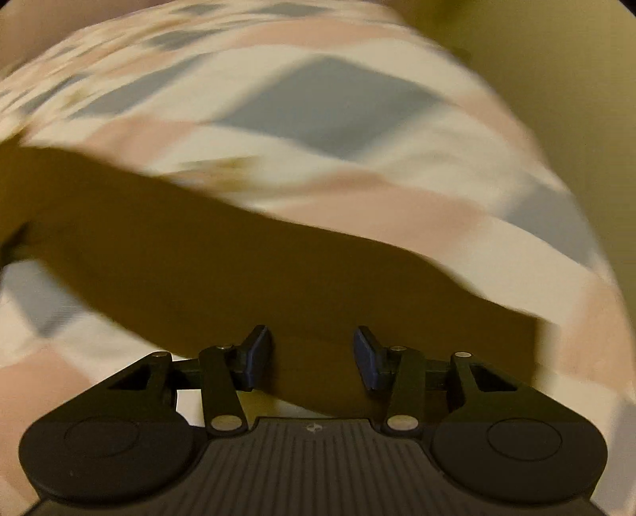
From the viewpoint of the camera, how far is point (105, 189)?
17.7 centimetres

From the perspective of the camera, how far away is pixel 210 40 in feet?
0.920

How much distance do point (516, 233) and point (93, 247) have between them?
31.0 centimetres

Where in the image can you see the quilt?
(318, 99)

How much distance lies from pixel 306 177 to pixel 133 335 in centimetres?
15.0

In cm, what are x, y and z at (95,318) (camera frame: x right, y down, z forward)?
(-12.9, 2.8, 13.3)

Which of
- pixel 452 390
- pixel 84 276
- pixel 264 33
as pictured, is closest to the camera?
pixel 452 390

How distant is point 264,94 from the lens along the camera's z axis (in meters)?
0.222

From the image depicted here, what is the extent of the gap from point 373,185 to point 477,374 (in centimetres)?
15.5

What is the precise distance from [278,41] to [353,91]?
0.118m

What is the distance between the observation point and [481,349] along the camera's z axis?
14.0cm

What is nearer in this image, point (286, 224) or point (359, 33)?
point (286, 224)

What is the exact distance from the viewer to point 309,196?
0.190 m

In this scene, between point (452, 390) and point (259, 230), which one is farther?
point (259, 230)

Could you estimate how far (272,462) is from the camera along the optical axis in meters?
0.046

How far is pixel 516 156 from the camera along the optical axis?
23.6cm

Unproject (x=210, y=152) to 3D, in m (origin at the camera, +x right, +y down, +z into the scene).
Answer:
(-0.083, -0.089, 0.200)

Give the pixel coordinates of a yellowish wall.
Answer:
[565,79]

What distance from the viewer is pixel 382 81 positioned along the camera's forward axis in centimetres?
23.2
